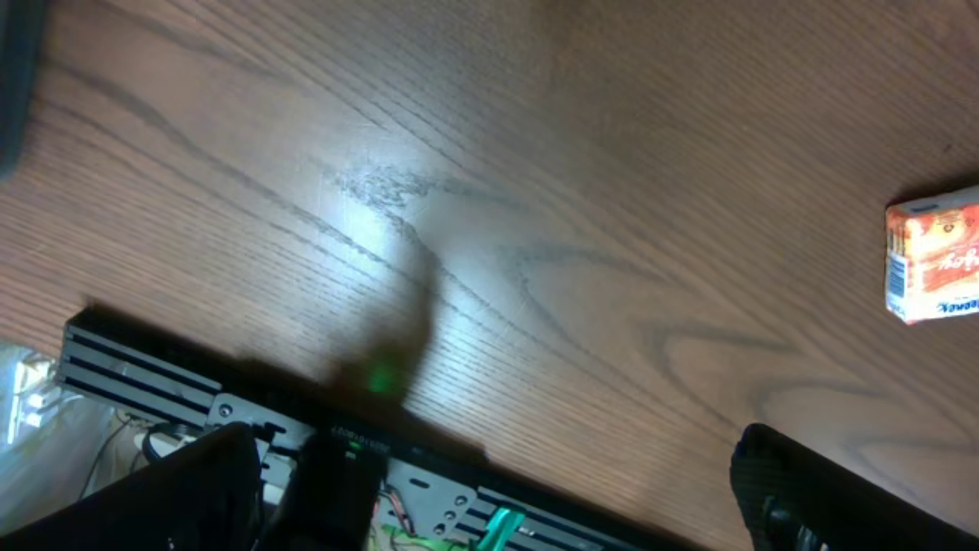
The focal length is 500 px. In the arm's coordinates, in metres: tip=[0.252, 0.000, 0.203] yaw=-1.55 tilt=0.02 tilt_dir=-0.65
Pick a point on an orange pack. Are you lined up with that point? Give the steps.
Orange pack: at (933, 228)
Spot straight below the gripper: (488, 174)
Gap right in the image ≈ 0.251 m
Gap up in the image ≈ -0.020 m
Image right, in the arm's axes = (cos(yaw), sin(yaw)) = (cos(-1.55), sin(-1.55)) = (0.021, -1.000)
Image up, in the arm's axes = (-sin(yaw), cos(yaw)) = (1.000, 0.021)
Move = gap right * image right + gap up * image up = 0.251 * (0.021, -1.000) + (-0.020) * (1.000, 0.021) = (-0.015, -0.251) m
Goal = tip + move = (0.252, 0.000) + (-0.015, -0.251) = (0.237, -0.251) m
Distance to move = sqrt((-0.015)^2 + (-0.251)^2) = 0.251 m
Lined up (within 0.02 m)? 0.251 >= 0.02, so no
